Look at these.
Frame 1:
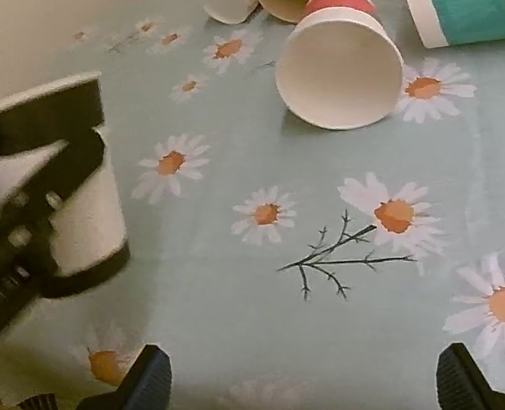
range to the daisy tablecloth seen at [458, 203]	21.7 cm
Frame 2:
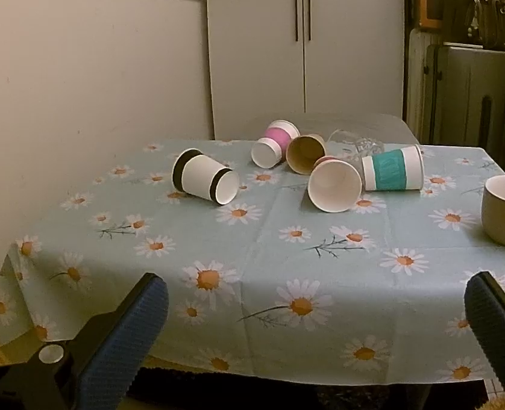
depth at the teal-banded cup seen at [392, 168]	52.1 cm
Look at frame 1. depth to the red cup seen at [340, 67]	25.4 cm
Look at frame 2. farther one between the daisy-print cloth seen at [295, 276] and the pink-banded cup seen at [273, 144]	The pink-banded cup
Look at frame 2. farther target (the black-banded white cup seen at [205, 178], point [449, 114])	Point [449, 114]
